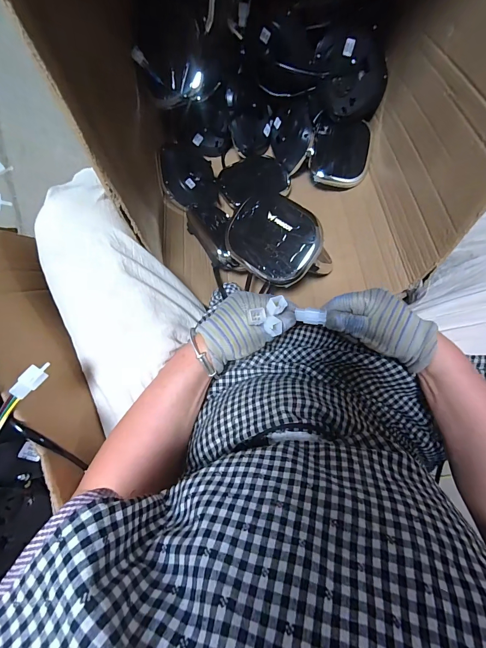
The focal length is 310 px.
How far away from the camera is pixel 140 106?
1.729 ft

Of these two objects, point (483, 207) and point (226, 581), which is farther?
point (483, 207)

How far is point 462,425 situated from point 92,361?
41.2 centimetres

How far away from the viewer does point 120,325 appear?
0.351 meters

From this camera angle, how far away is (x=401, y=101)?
53.0 centimetres

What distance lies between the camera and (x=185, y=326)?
395 mm

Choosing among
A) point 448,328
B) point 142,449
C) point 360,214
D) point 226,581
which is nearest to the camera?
point 226,581

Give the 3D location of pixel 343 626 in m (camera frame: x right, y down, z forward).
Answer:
(0.050, 0.149, 0.152)

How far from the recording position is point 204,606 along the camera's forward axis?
15.9 cm

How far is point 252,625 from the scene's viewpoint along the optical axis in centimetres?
15.1

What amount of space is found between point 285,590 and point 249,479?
0.069m

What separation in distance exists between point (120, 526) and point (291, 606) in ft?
0.341

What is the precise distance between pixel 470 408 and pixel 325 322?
0.168m

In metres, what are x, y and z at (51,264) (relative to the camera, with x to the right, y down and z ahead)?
(-0.210, -0.065, 0.335)

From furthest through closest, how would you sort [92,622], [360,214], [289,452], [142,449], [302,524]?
[360,214] > [142,449] > [289,452] > [302,524] > [92,622]

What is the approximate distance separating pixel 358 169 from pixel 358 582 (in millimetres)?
643

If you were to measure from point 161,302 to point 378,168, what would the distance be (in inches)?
19.74

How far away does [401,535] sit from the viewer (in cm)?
18.8

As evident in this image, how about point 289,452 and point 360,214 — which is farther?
point 360,214

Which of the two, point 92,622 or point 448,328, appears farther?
point 448,328

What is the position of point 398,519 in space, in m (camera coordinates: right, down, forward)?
(0.100, 0.125, 0.197)

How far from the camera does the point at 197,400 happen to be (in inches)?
14.11

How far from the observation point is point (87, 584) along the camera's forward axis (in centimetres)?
14.9
